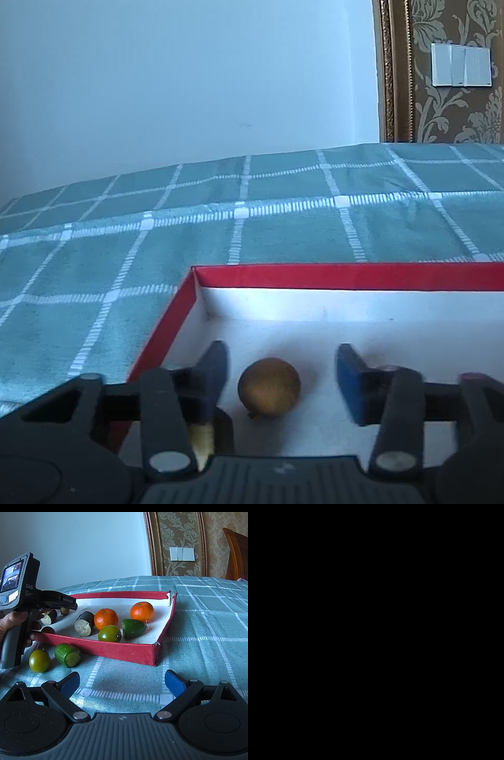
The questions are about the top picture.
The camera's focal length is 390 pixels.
What gripper opening do I need for the small brown round fruit at (269,387)? I need it in metres.

0.03

How far from the camera would you say the small brown round fruit at (269,387) is? I need it in metres.

0.15

How far is the red box at (424,275) from the small brown round fruit at (269,387)? I need it in metres.

0.10

